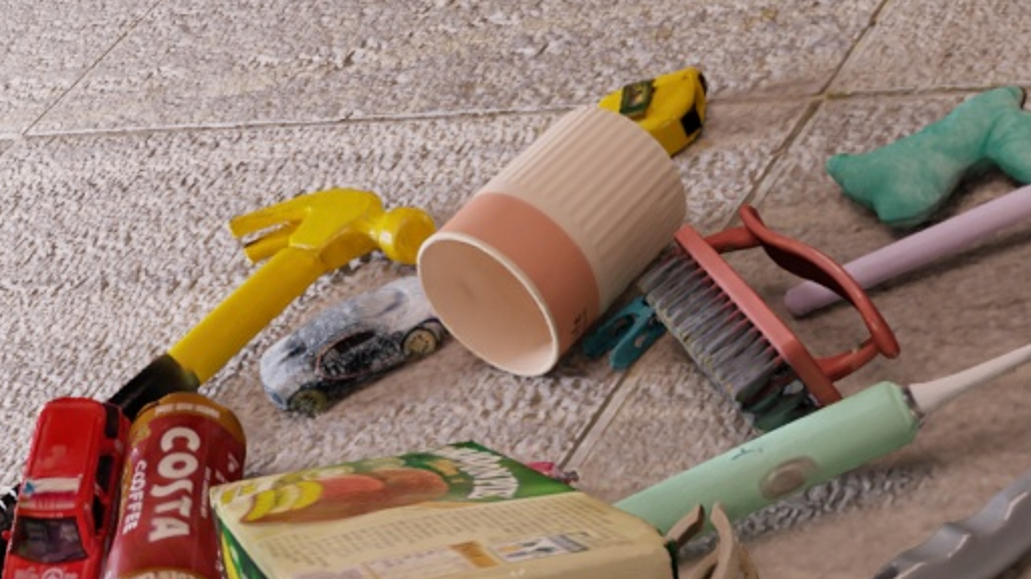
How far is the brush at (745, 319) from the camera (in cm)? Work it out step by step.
Edge pixels: (683, 226), (831, 404)
Physical size across the line of sight ≈ 9.6 cm
Size in the image = sqrt((831 - 683)^2 + (404 - 226)^2) = 231 px
Focal length ≈ 1850 px
Depth = focal length * physical size / size in the image = 1850 * 9.6 / 231 = 76.9 cm
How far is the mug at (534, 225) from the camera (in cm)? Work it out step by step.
Edge pixels: (654, 139), (454, 339)
Physical size across the line of sight ≈ 13.5 cm
Size in the image = sqrt((654 - 454)^2 + (339 - 139)^2) = 283 px
Depth = focal length * physical size / size in the image = 1850 * 13.5 / 283 = 88.3 cm
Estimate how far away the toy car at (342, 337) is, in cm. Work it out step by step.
Edge pixels: (266, 390), (430, 304)
Physical size across the line of sight ≈ 9.3 cm
Size in the image = sqrt((430 - 266)^2 + (390 - 304)^2) = 185 px
Depth = focal length * physical size / size in the image = 1850 * 9.3 / 185 = 93.0 cm
